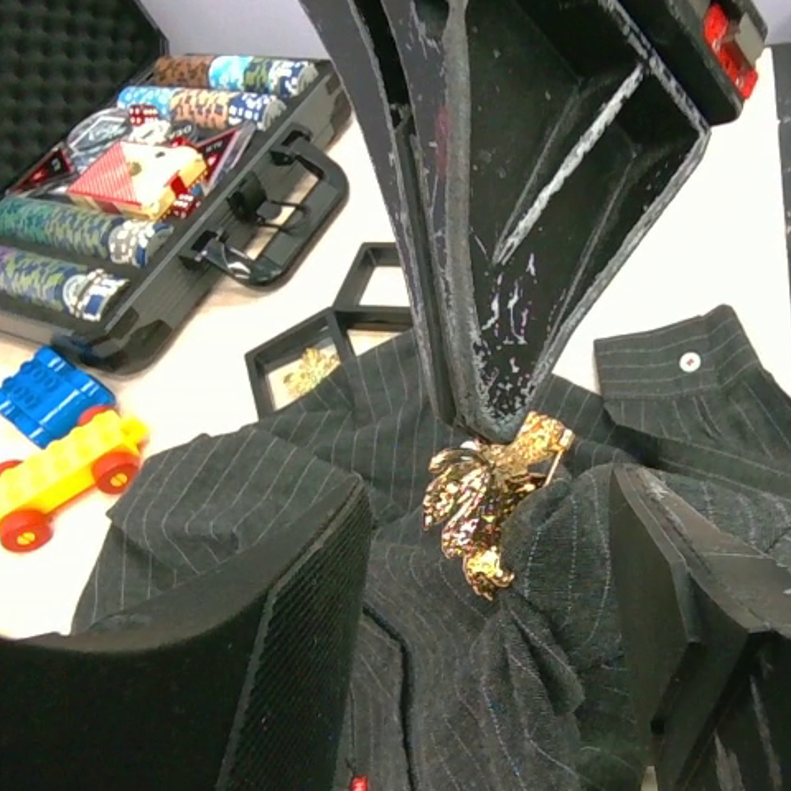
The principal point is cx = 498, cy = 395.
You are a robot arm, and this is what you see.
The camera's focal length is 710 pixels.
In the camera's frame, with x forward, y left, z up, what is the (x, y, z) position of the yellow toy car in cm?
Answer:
(44.8, 25.7, -4.1)
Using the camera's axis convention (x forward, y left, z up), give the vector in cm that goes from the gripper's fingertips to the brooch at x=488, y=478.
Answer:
(-0.2, 0.2, 0.2)
